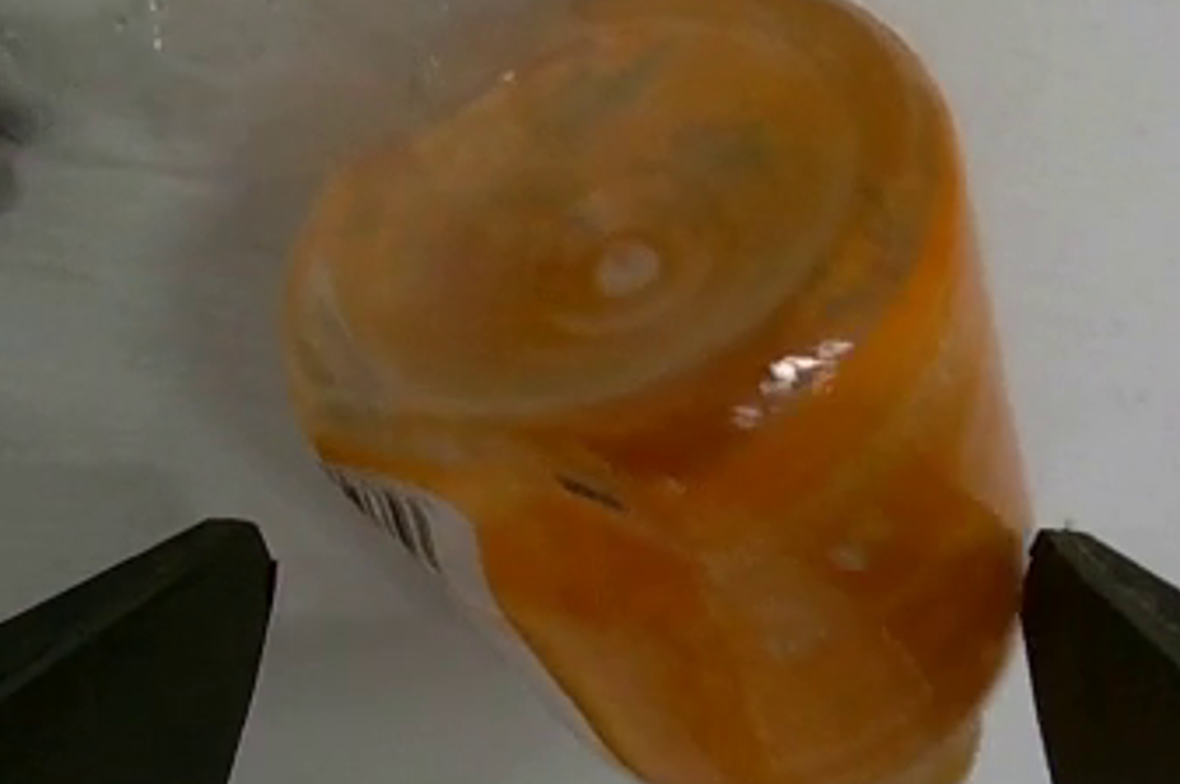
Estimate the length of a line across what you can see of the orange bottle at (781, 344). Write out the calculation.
True size ≈ 5.6 cm
Edges: (501, 629), (960, 163)
Apparent size = sqrt((960 - 501)^2 + (629 - 163)^2) = 654 px
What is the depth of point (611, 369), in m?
0.109
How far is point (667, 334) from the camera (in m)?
0.111
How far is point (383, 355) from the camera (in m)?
0.118
